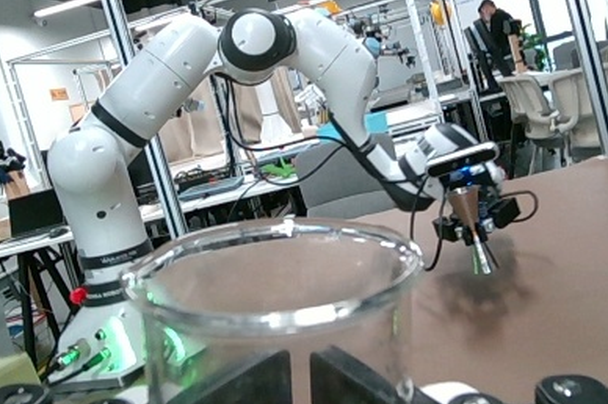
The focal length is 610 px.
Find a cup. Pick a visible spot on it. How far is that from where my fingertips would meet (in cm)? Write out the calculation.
Where the fingertips would meet: pixel (305, 348), depth: about 16.4 cm
Cup: pixel (276, 320), depth: about 9.0 cm
Forward = object depth - fingertip depth = 9.0 - 16.4 = -7.4 cm
Right of the fingertips: about 0.1 cm
Down from the fingertips: about -3.1 cm
Distance = sqrt(forward^2 + right^2 + down^2) = sqrt((-7.4)^2 + 0.1^2 + (-3.1)^2) = 8.0 cm
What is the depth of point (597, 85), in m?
1.517
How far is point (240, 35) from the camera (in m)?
1.063
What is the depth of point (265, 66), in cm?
108.3
